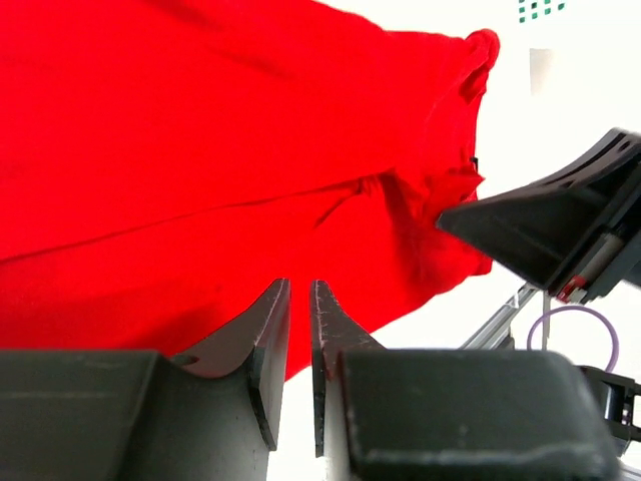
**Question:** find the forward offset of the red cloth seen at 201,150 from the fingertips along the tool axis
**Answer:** 0.062 metres

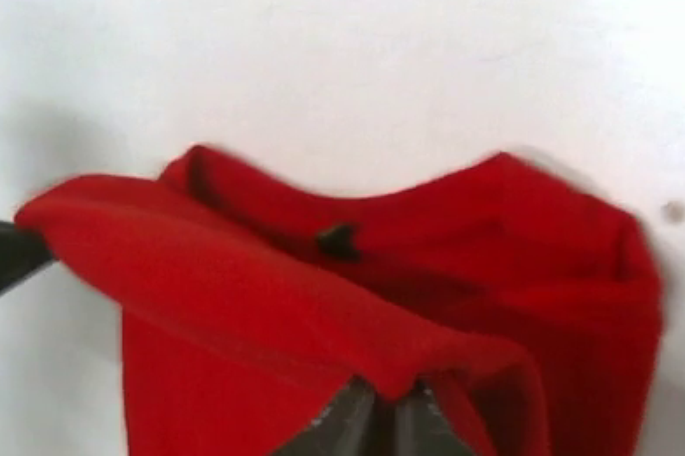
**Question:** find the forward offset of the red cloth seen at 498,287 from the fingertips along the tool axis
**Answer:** 0.062 metres

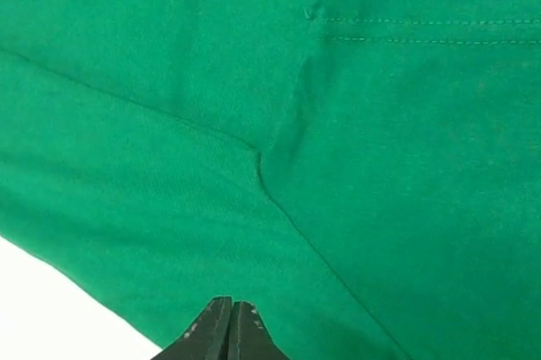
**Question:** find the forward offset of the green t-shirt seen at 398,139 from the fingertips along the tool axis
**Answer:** 0.067 metres

